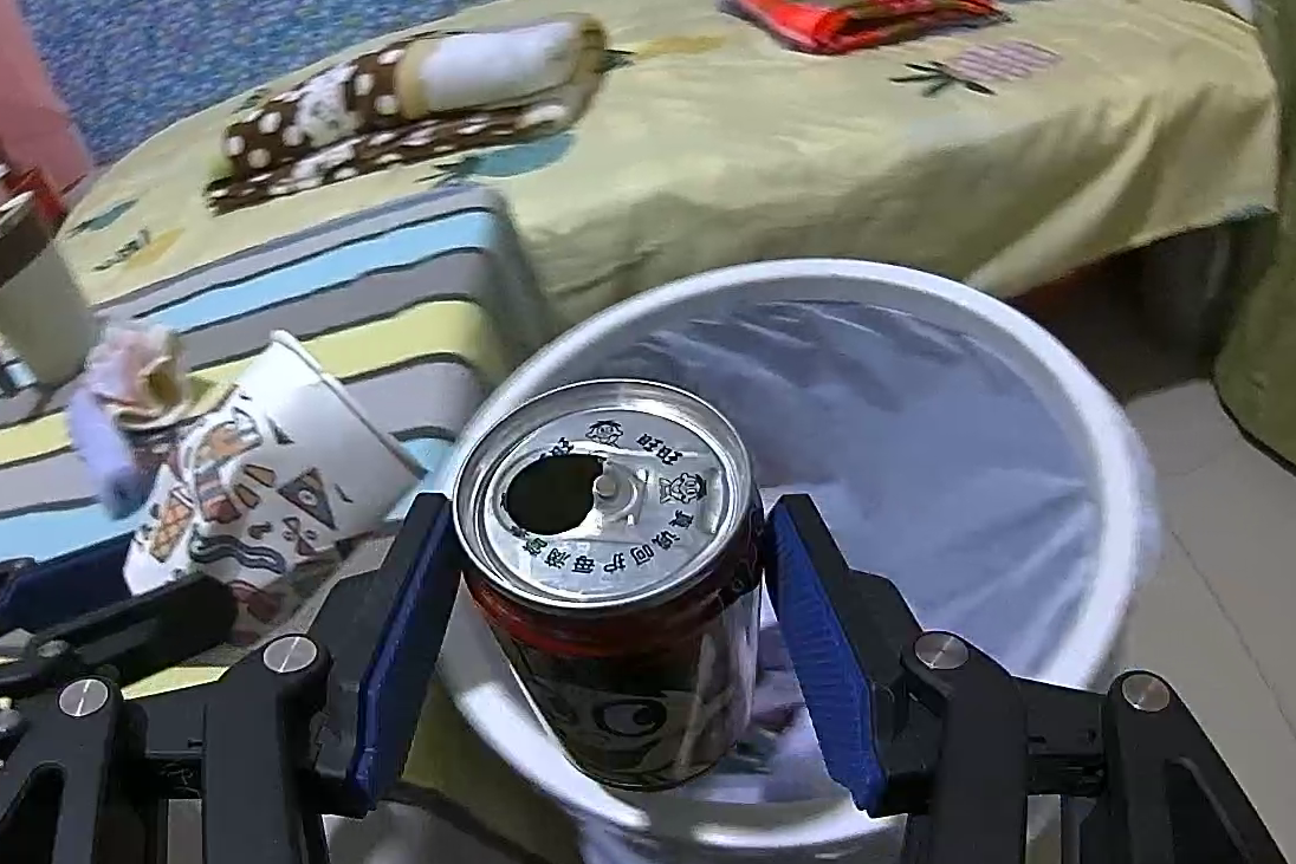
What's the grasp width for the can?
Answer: Around 1.8 inches.
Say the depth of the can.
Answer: Around 4.1 inches.
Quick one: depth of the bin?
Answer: Around 8.7 inches.
